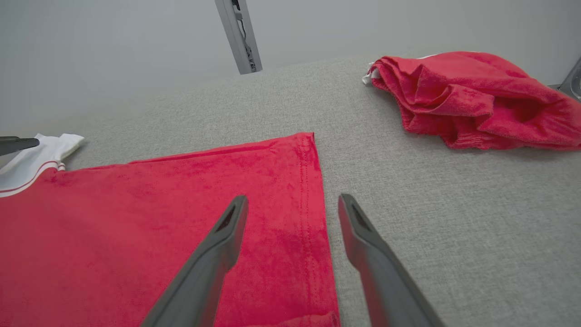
Operator: Find the depth of the hem at pixel 313,199. Use mm. It may not be in the frame, in which case answer "None".
Robot: Approx. 171 millimetres.
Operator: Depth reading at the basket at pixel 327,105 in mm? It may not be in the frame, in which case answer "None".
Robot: None
Operator: Which sits in front relative to the camera, pixel 343,264 or pixel 135,75?
Robot: Pixel 343,264.
